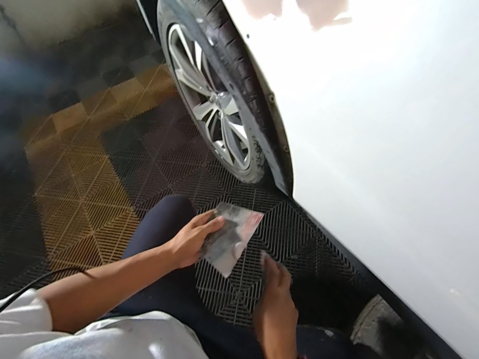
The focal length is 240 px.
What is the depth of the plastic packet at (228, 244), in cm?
49.2
